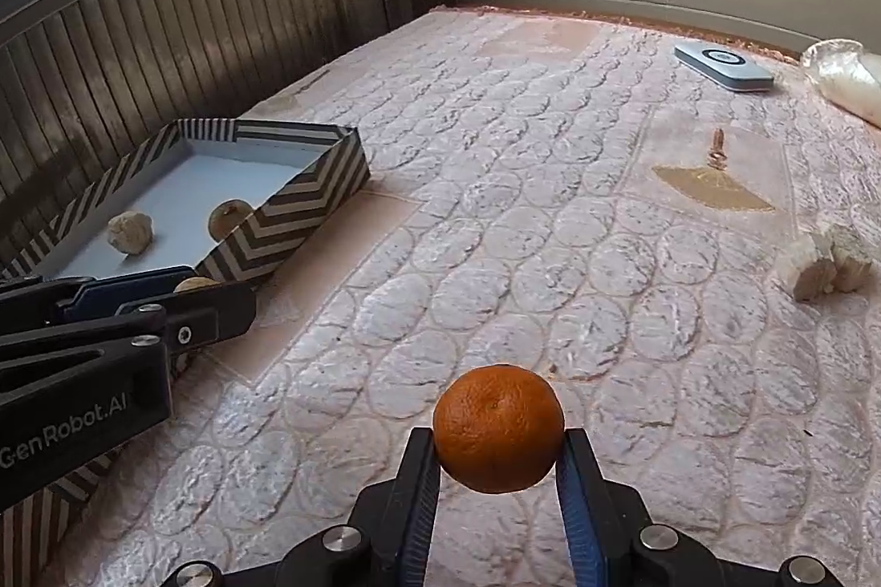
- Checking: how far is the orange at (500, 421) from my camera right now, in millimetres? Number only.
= 107
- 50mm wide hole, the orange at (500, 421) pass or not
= yes
